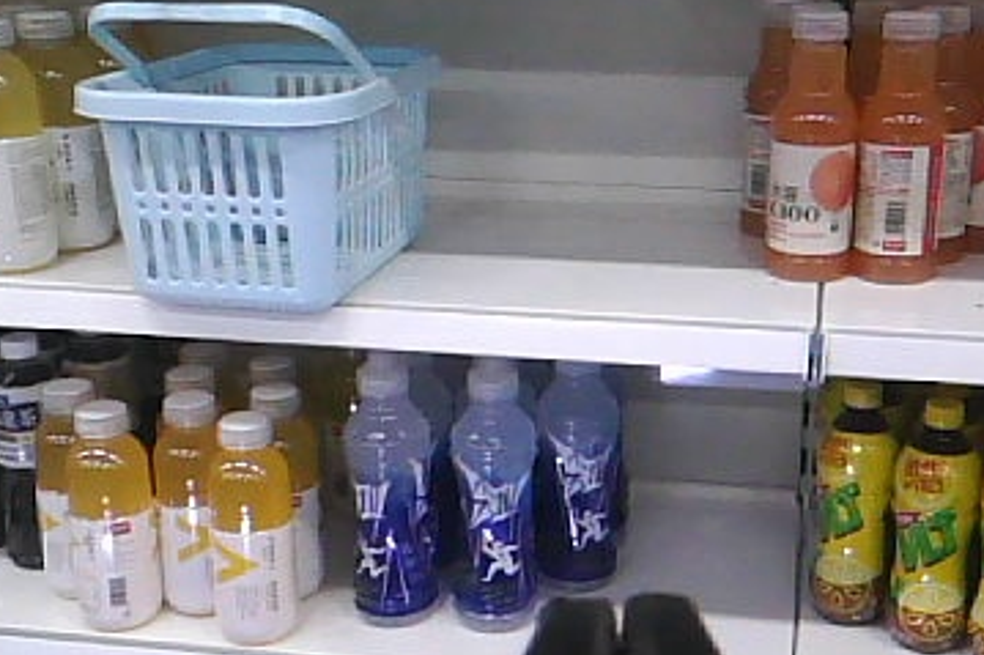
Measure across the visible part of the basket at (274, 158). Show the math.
Actual size ≈ 24.1 cm
Endpoints: (107, 149), (419, 166)
Size in pixels = sqrt((419 - 107)^2 + (166 - 149)^2) = 312 px
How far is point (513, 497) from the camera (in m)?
1.082
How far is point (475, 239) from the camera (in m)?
1.134
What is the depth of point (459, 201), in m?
1.252
